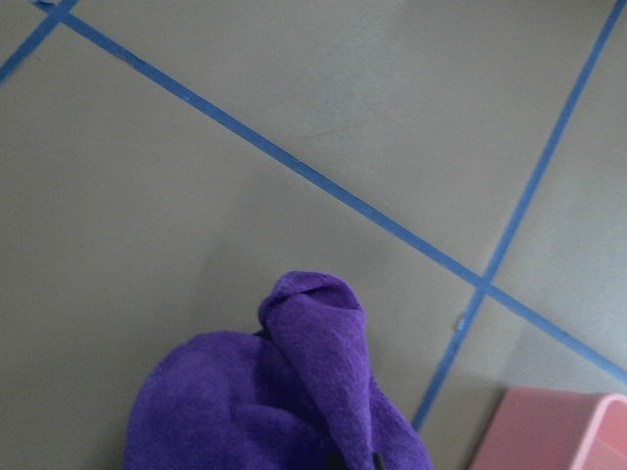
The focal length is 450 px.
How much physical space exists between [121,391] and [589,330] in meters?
0.391

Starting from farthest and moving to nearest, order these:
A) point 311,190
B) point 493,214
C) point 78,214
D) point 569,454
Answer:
1. point 493,214
2. point 311,190
3. point 78,214
4. point 569,454

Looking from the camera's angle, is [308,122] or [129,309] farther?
[308,122]

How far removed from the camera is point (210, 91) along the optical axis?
0.359 metres

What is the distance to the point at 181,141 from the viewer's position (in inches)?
13.69

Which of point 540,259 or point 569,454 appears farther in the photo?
point 540,259

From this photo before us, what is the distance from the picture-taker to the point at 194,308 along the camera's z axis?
33.0 cm

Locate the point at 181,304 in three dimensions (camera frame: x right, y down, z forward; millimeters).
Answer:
(-96, 51, 329)

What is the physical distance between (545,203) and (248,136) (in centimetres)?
27.3

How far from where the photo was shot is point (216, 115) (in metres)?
0.357

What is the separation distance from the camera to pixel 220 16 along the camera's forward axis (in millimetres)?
370

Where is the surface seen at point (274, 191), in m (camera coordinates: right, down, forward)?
(-0.032, -0.033, 0.359)

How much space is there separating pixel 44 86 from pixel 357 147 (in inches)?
9.51

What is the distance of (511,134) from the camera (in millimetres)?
417

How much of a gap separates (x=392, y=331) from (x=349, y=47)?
24.4 cm

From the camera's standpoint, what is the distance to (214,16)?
36.9 cm

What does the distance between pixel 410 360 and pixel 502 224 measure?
0.146m

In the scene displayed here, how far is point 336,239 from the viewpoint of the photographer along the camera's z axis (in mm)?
365

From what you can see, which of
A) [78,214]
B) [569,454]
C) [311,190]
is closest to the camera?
[569,454]

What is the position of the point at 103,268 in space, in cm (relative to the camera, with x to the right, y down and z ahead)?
(-15.0, 2.5, 32.1)

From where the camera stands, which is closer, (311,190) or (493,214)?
(311,190)

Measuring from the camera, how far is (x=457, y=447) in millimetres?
364

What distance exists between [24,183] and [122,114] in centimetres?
8.5
